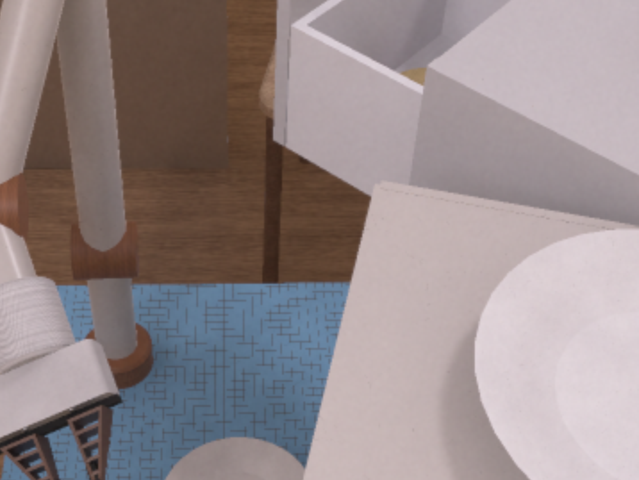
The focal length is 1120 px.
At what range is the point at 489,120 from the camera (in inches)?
28.74

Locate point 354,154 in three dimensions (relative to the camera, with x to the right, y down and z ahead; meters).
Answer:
(0.027, -0.066, 0.872)

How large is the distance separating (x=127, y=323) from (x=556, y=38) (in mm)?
541

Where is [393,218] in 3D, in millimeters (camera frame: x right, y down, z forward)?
(44, -13, 669)

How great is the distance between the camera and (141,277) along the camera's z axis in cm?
207.3

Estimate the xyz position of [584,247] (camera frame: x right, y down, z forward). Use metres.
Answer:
(0.150, 0.004, 0.632)

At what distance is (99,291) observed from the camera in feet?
3.512

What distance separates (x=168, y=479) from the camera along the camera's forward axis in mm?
1074

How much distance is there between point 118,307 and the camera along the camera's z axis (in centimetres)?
109.0

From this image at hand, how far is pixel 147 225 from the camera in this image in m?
2.165

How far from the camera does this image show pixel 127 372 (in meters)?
1.140

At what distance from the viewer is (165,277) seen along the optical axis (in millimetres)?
2076

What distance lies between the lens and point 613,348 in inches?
23.76
